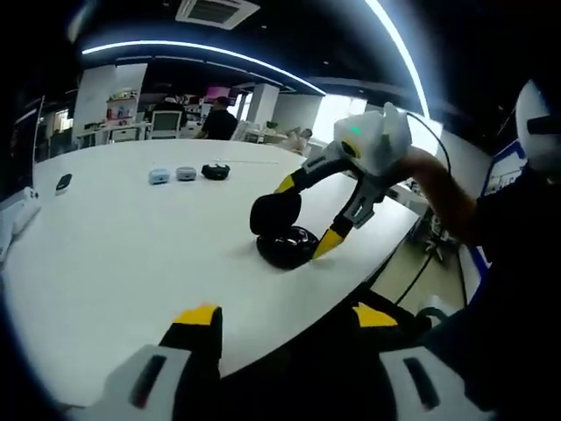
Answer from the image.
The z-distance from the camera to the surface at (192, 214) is 0.267 metres.
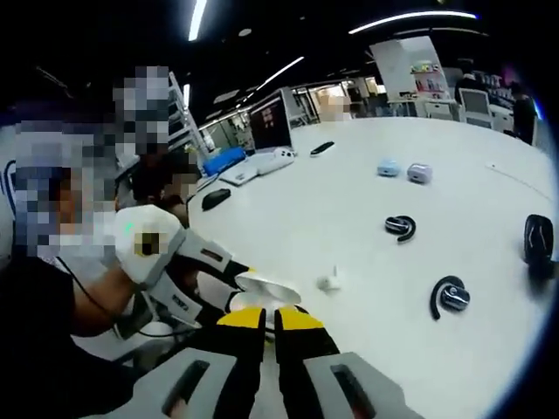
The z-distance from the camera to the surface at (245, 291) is 0.155 metres.
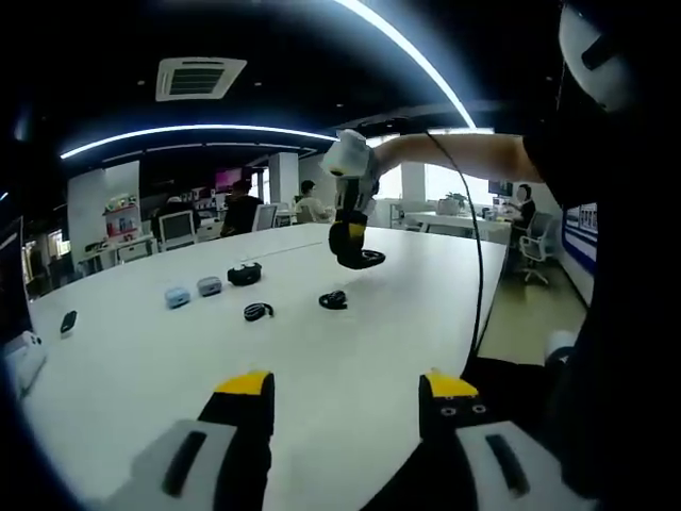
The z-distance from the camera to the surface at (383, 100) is 3.164 metres.
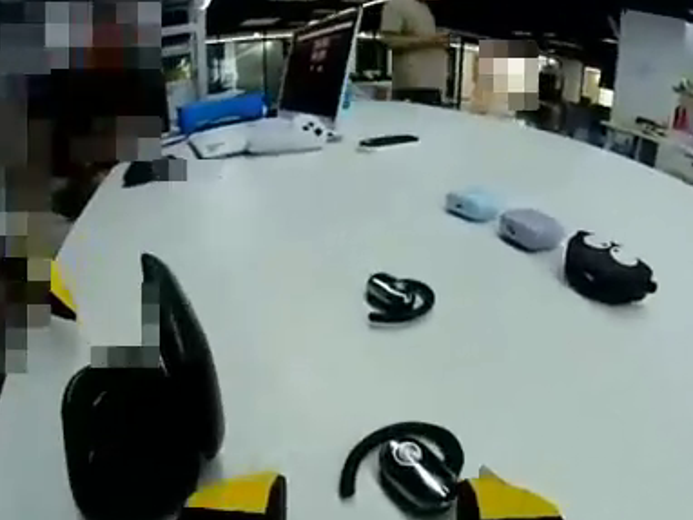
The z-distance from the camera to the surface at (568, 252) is 0.246 metres.
